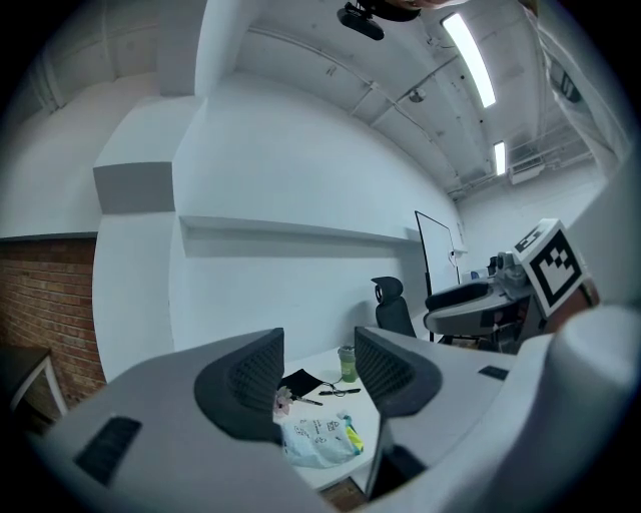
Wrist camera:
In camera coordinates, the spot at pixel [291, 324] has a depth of 31.3 inches.
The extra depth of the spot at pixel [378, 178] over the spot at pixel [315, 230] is 15.0 inches.
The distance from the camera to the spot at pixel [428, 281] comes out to 42.8 inches.
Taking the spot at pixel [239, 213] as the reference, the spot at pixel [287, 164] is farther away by 7.4 inches.
